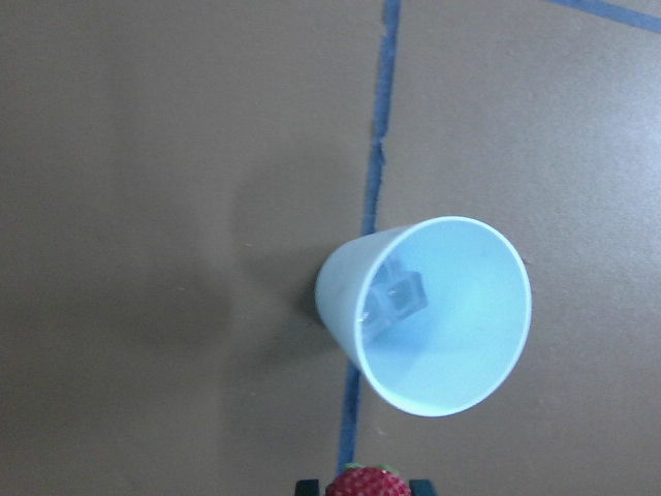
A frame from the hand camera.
**Question:** What's the camera depth reading for the surface at x=140, y=20 in cm?
**Answer:** 21.9 cm

**Question:** Check whether the distance from the camera to the surface at x=366, y=441 is below 10 cm. True or false?
**Answer:** false

**Question:** Find which of the surface at x=256, y=403 and the surface at x=587, y=78 lies farther from the camera.
**Answer:** the surface at x=587, y=78

**Question:** Guess how far the surface at x=476, y=457 is from the lens. I need it in cm.
**Answer:** 29.1 cm

**Question:** Let me check the distance from the surface at x=476, y=457 to the surface at x=587, y=78. I need it in cm.
**Answer:** 24.6 cm

**Question:** How far is the surface at x=443, y=22 from me, looking through this camera in cm?
**Answer:** 26.9 cm

**Question:** How far is it from the surface at x=443, y=22 over to the surface at x=366, y=441 in cm?
**Answer:** 23.8 cm

**Question:** Distance of the surface at x=282, y=439 from the lens in cm?
**Answer:** 25.1 cm

